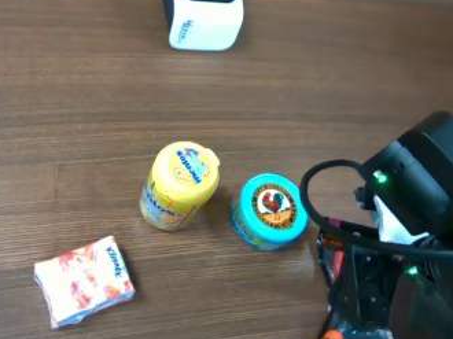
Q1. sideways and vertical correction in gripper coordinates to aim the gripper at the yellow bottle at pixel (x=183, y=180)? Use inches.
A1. Right: 0.4 in and down: 4.7 in

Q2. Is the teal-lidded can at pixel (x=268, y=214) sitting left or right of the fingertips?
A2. Right

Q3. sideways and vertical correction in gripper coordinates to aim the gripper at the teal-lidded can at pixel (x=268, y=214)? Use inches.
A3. Right: 3.8 in and down: 7.2 in

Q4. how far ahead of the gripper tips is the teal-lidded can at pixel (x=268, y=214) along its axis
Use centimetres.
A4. 28.9 cm

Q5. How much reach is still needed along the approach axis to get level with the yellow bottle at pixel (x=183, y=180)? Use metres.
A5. 0.245 m

